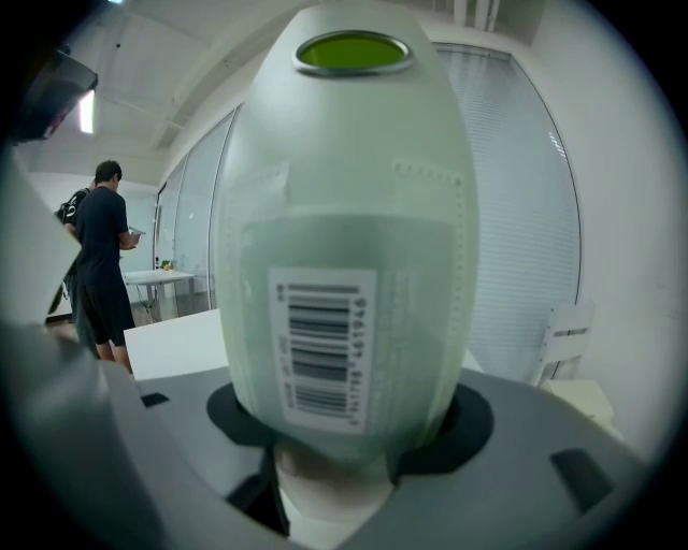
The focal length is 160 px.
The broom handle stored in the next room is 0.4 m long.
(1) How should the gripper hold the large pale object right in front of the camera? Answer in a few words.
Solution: Gently, by both sides, without squeezing hard.
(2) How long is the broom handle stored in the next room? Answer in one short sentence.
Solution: The broom handle is 0.4 m long.
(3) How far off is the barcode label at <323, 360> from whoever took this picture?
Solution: approximately 2.5 in
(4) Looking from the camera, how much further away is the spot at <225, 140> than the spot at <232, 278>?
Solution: approximately 32.7 in
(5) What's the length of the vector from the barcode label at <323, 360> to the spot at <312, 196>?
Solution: approximately 2.7 in
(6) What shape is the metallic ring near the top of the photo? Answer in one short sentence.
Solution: The ring is oval.
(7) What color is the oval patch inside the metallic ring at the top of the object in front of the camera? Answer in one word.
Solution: Green
